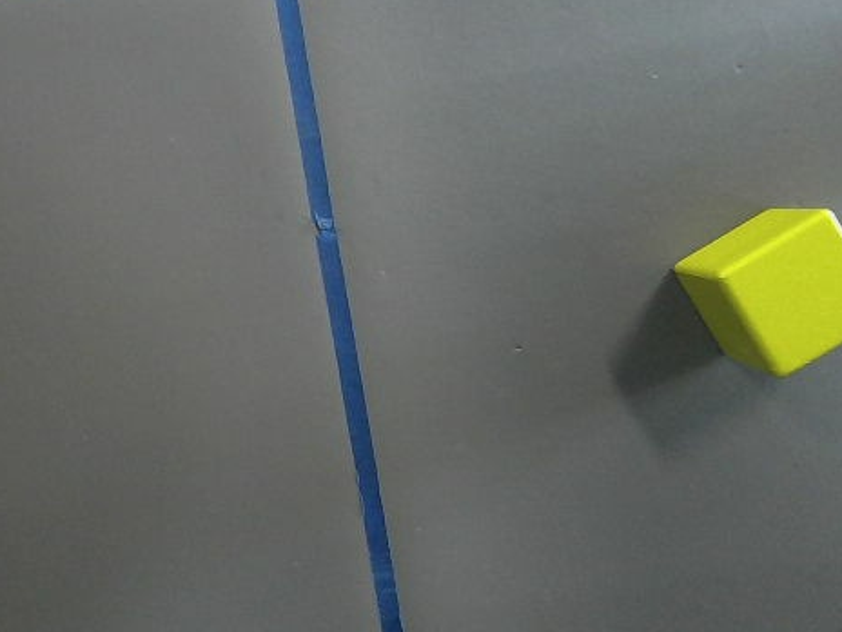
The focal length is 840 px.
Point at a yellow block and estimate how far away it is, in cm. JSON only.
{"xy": [783, 291], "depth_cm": 32.2}
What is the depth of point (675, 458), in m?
0.378
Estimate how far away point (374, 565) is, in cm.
39.0
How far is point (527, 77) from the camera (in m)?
0.370
